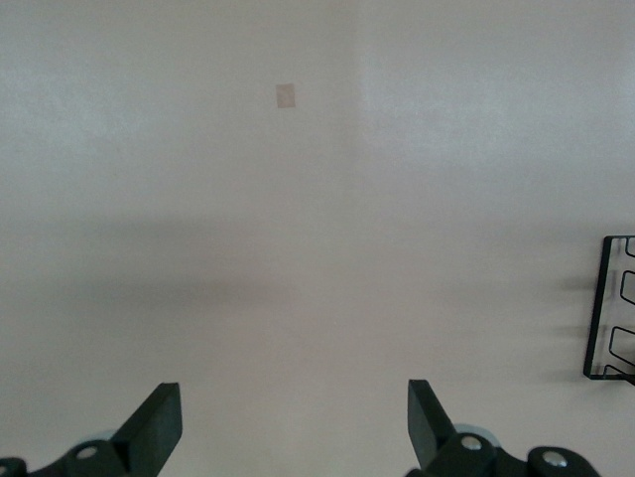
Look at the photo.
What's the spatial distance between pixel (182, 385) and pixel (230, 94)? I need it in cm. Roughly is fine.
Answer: 43
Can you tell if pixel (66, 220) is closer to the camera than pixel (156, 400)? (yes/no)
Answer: no
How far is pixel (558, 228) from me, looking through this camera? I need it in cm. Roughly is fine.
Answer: 56
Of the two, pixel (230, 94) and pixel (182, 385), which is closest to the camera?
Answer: pixel (230, 94)
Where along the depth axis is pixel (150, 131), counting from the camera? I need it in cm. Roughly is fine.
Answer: 51
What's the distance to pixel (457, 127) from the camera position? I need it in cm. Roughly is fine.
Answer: 52
